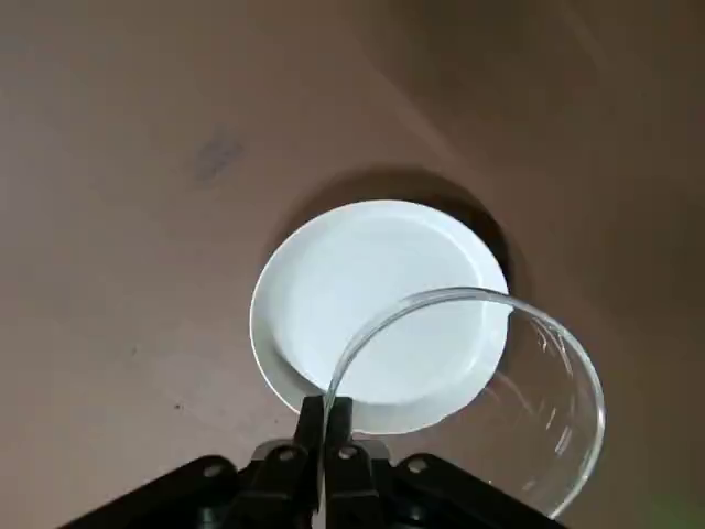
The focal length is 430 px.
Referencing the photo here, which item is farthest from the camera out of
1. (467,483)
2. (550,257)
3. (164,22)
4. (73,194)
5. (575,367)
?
(575,367)

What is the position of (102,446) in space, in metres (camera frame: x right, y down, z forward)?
(-0.206, 0.148, 0.346)

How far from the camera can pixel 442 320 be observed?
1.046ft

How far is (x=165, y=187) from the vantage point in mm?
282

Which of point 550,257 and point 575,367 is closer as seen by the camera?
point 550,257

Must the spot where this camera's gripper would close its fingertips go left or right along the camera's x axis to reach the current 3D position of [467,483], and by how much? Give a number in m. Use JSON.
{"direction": "right", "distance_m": 0.034}

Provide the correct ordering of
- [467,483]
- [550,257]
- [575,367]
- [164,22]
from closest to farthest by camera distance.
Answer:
[467,483] → [164,22] → [550,257] → [575,367]

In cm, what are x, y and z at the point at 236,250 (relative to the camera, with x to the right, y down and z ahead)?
(-8.2, -1.1, 29.8)

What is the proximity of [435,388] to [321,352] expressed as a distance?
95 mm

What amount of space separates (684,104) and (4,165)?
444 mm

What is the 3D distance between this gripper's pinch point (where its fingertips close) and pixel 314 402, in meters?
0.02

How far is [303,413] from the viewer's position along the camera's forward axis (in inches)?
5.30

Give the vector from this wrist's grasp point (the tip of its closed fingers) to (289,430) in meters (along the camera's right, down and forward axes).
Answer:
(-0.045, 0.080, 0.194)

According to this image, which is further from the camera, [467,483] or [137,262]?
[137,262]

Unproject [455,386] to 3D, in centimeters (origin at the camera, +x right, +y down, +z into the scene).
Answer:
(7.9, 9.3, 33.0)

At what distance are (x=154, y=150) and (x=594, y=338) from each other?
34.9 centimetres

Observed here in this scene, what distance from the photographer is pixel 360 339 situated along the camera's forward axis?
0.32 meters

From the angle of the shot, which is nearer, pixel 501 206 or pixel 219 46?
pixel 219 46

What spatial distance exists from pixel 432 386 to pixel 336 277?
119 mm

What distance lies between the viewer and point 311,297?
309 mm

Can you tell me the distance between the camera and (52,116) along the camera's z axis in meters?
0.27

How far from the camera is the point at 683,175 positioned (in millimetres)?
294

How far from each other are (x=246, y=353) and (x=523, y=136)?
251mm

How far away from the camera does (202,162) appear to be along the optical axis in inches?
10.95

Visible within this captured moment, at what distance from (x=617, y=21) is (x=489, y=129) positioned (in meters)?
0.10

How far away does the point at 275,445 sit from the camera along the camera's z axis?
113 millimetres

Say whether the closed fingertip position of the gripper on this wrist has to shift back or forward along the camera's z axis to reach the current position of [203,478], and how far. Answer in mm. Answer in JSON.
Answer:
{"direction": "back", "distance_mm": 57}
